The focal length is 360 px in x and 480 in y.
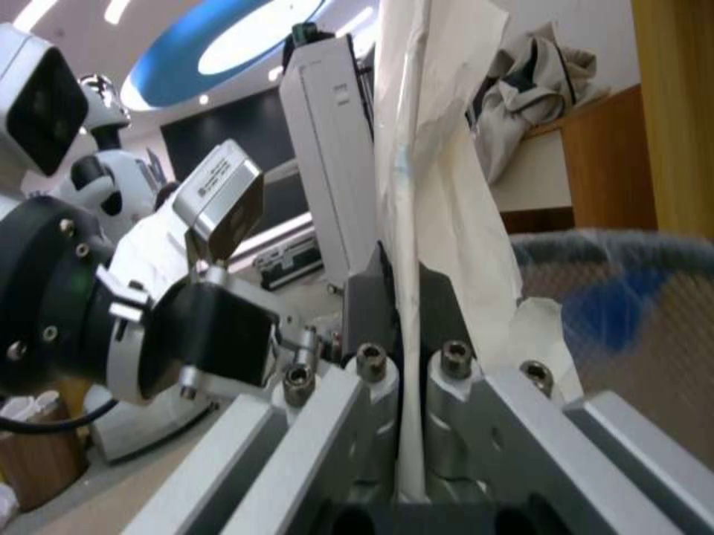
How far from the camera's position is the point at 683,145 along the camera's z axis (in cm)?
69.7

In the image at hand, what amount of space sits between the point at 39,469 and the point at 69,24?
4794mm

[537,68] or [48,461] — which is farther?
[48,461]

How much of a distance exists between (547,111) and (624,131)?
184mm

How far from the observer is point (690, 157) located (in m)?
0.700

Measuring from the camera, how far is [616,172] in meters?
0.902

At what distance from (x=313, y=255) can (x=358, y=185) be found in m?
1.363

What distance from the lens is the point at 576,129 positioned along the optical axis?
890 millimetres

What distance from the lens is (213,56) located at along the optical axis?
5.671 meters

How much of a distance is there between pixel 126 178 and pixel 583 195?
160.1 cm

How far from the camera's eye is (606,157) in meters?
0.900

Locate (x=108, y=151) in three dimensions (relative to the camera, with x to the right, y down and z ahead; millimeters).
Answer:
(-996, -350, 1428)

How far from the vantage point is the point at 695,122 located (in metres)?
0.698

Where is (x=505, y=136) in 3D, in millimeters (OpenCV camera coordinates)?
(405, -276, 1002)

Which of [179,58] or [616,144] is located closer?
[616,144]

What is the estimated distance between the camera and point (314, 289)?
2688mm

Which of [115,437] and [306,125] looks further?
[306,125]
